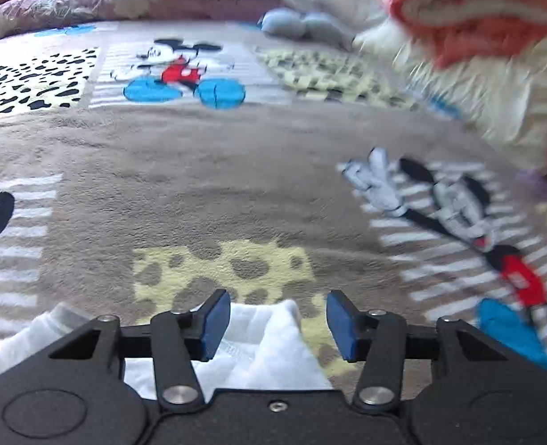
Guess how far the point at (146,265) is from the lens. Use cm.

Roughly 24.4 cm

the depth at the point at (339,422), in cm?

Roughly 5.4 cm

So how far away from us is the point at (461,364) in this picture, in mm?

Roughly 61 mm

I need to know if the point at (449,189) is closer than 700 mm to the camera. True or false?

True

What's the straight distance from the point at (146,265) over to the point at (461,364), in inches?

Roughly 9.1 in

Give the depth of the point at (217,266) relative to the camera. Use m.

Roughly 0.256 m

